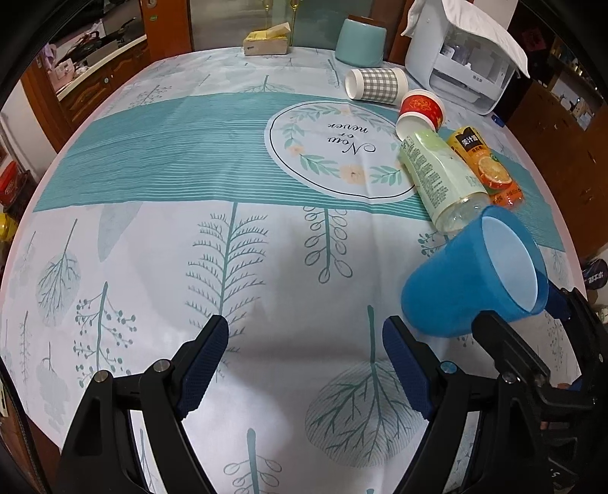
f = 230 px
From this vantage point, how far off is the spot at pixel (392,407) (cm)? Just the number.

13.7

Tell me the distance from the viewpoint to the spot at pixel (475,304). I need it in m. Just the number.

0.094

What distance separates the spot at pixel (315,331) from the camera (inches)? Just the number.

6.3

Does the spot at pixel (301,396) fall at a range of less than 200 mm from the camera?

Yes

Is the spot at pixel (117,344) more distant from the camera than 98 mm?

Yes

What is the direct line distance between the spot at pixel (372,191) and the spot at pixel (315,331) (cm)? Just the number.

14.6

